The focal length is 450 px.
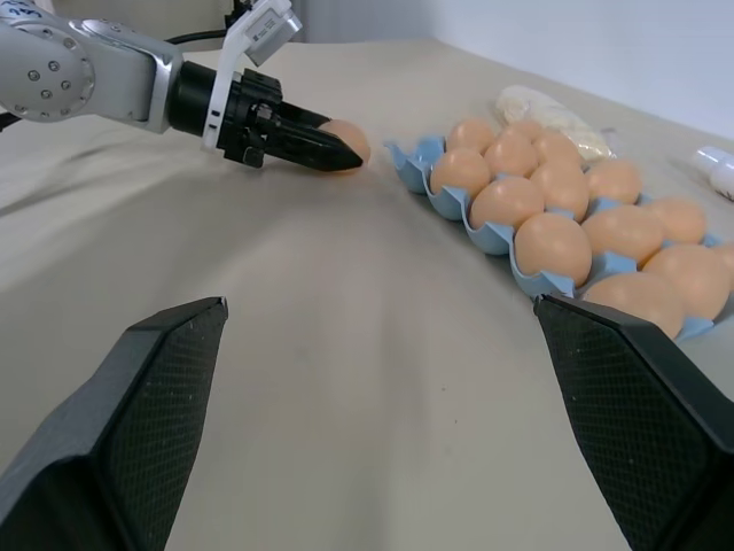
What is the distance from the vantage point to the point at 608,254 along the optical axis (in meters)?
0.283

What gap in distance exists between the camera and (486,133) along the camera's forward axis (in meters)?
0.354

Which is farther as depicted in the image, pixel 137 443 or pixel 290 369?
pixel 290 369

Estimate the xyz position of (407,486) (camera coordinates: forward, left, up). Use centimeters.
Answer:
(17.9, -1.8, -8.3)

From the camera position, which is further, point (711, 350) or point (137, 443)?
point (711, 350)

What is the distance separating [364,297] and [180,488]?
0.196 m

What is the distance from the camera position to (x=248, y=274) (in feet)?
0.936

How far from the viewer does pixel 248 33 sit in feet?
1.016

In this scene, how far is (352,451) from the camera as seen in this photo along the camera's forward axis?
0.190 metres

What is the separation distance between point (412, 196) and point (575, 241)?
0.147 meters

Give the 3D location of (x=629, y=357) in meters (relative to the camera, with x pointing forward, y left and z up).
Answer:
(0.070, -0.042, -0.013)

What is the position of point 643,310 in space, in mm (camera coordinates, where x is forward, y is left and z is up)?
(242, -152, -19)

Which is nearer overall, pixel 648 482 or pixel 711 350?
pixel 648 482

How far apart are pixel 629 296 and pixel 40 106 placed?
1.180ft

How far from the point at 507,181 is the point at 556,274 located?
2.91 inches

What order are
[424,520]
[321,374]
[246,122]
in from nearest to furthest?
[424,520] < [321,374] < [246,122]

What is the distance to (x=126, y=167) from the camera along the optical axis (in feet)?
1.266

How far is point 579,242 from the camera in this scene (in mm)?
275

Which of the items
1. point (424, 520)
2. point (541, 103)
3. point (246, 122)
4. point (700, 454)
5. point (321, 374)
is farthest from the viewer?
point (541, 103)

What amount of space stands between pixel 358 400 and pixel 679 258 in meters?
0.208

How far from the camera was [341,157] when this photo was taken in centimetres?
36.5

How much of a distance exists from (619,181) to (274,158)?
0.290 m

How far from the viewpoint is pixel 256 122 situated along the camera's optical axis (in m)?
0.330
